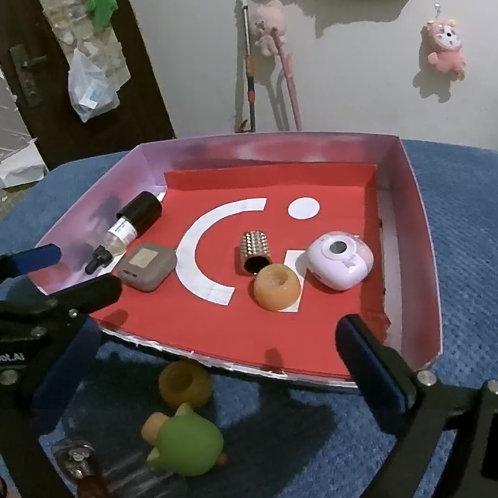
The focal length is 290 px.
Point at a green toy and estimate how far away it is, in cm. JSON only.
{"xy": [187, 443], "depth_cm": 12.4}
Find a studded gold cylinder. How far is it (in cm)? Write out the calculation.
Pixel: (253, 246)
Opposite edges: (240, 255), (269, 250)
Apparent span = √((269 - 240)² + (255 - 250)²) = 29 px
Actual span ≈ 2.4 cm
Depth = focal length · actual span / apparent span = 290 · 2.4 / 29 = 24.0 cm
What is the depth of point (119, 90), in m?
1.19
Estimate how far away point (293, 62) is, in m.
1.08
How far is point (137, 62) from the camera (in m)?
1.25
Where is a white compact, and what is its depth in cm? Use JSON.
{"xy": [339, 259], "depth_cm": 19.4}
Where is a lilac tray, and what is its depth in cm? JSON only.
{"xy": [409, 270], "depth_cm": 17.0}
